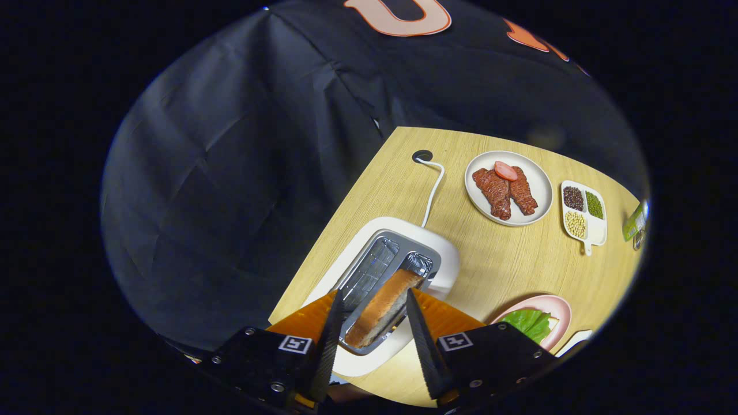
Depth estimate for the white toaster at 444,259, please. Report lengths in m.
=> Roughly 0.162 meters from the viewpoint.
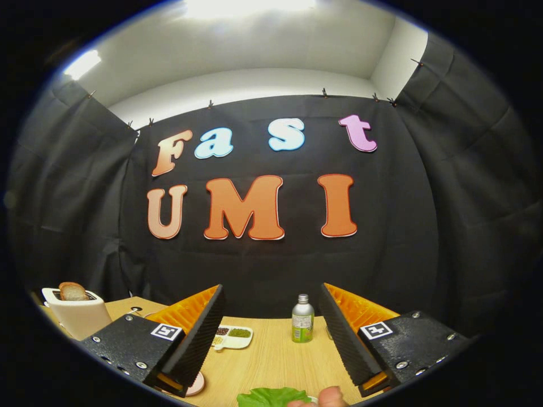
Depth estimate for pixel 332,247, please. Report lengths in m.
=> Roughly 0.736 meters from the viewpoint.
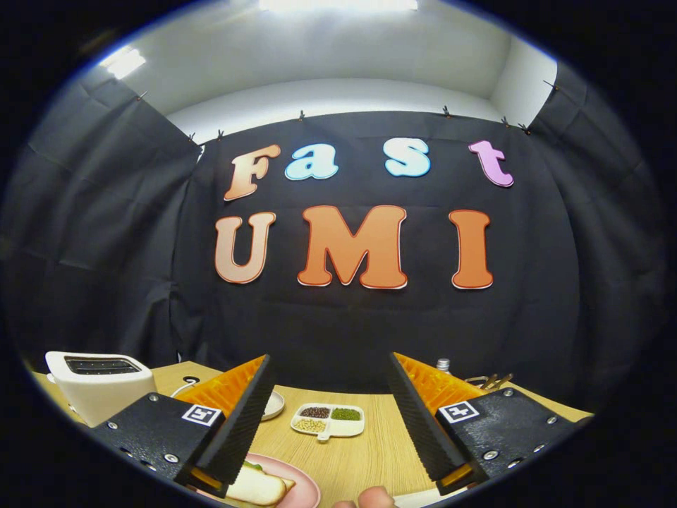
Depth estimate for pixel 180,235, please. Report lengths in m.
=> Roughly 0.994 meters from the viewpoint.
